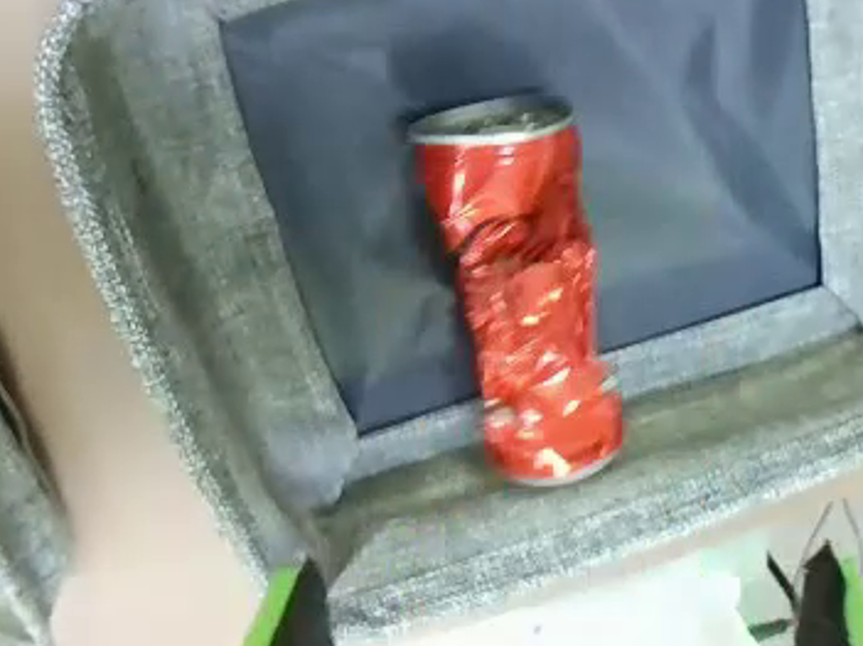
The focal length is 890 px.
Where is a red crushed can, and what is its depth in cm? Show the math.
Pixel: (517, 295)
Edges: (485, 103), (577, 477)
Span in the image = sqrt((577 - 485)^2 + (477 - 103)^2) = 385 px
Actual span ≈ 12.8 cm
Distance from the camera = focal length * actual span / span in the image = 890 * 12.8 / 385 = 29.6 cm
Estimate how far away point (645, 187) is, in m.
0.319
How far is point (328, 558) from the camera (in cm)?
30.4
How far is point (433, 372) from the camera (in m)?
0.329
